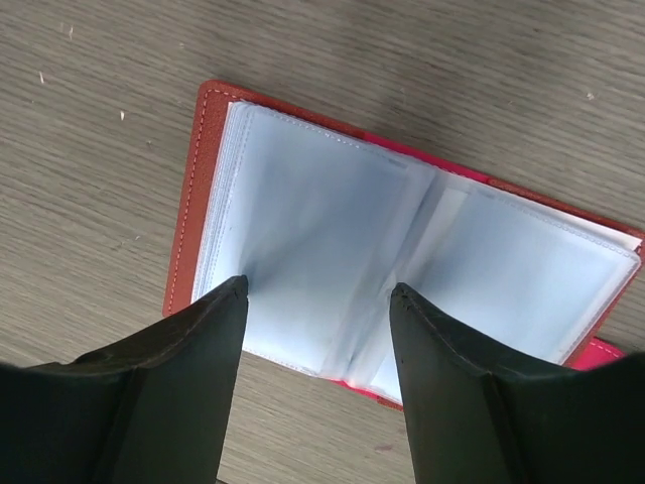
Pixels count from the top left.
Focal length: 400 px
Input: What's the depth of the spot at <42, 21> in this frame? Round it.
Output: Its depth is about 6in.
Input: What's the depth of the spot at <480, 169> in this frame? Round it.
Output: Its depth is about 5in.
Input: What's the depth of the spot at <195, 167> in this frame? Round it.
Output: Its depth is about 6in.
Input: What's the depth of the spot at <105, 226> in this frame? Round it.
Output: Its depth is about 7in.
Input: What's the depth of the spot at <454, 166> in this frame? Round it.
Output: Its depth is about 5in.
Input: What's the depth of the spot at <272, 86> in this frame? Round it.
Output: Its depth is about 5in.
